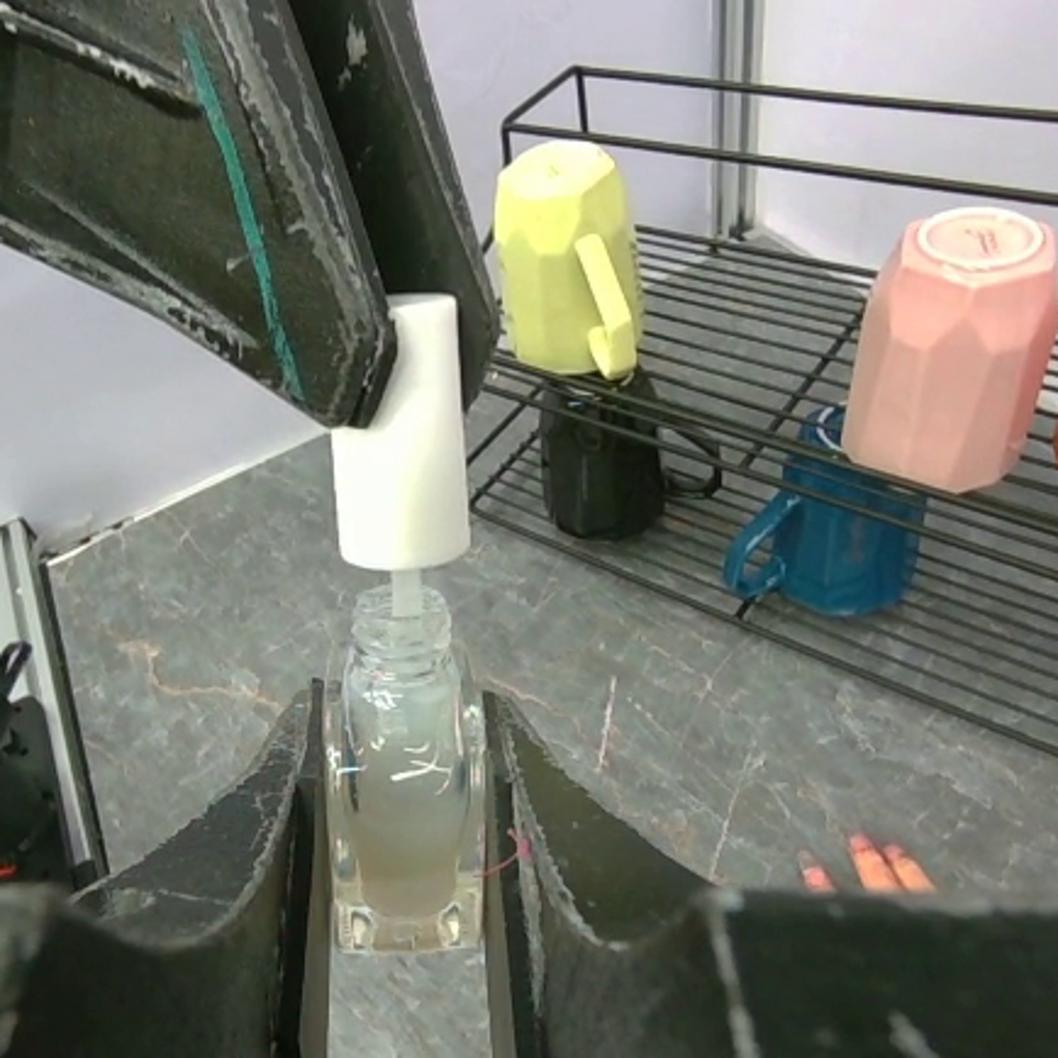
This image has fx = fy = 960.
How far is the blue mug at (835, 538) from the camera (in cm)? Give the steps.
Physical size ~ 9.9 cm
Opposite edges: (749, 521), (915, 554)
Size in the image = sqrt((915 - 749)**2 + (554 - 521)**2) = 169 px
Depth = focal length * physical size / size in the image = 960 * 9.9 / 169 = 56.2 cm
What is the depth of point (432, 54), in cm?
71.9
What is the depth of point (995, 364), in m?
0.400
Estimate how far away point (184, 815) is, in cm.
60.0
